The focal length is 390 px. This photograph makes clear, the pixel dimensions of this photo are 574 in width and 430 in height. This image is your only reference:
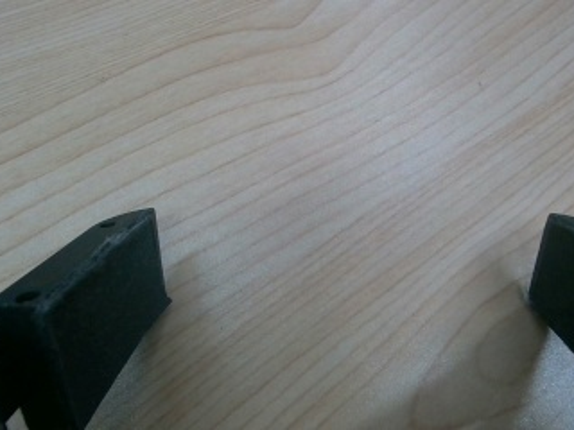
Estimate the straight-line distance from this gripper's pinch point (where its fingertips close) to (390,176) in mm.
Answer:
24

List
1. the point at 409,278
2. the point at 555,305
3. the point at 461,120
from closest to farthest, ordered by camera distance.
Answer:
the point at 555,305
the point at 409,278
the point at 461,120

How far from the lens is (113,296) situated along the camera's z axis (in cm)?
7.1

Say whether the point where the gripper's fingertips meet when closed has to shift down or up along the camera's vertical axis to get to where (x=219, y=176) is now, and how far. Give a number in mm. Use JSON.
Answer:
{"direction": "up", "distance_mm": 19}

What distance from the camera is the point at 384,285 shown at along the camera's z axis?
0.330 feet

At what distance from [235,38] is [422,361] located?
4.73 inches

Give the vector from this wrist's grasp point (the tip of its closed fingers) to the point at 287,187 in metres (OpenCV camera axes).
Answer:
(-0.016, -0.016, 0.001)

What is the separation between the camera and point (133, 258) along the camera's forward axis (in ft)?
0.25

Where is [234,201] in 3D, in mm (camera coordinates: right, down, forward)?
(-15, -4, 112)

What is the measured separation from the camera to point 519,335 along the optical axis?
0.311 ft

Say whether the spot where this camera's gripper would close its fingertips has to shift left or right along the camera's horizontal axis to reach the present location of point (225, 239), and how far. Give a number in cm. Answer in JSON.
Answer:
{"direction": "left", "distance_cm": 3.3}

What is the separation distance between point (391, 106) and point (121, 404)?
11.2 cm

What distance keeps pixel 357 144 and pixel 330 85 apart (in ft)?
0.08

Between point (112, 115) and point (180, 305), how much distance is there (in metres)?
0.07

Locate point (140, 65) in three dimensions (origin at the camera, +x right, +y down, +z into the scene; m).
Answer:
(-0.050, -0.051, 0.135)

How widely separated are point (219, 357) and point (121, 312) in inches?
1.21

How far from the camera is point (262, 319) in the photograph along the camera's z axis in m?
0.10

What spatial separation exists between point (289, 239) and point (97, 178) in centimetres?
6.0

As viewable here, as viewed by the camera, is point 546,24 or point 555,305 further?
point 546,24

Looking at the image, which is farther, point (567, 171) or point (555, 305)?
point (567, 171)

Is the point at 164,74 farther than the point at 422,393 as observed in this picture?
Yes

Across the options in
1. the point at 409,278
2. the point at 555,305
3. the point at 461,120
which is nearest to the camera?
the point at 555,305

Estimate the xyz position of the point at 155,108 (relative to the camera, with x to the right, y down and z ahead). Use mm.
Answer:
(-42, -34, 127)

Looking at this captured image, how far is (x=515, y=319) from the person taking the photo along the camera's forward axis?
0.10 meters

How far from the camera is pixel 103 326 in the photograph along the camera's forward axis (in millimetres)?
69

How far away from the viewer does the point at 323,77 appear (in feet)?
0.43

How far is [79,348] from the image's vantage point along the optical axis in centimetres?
6.3
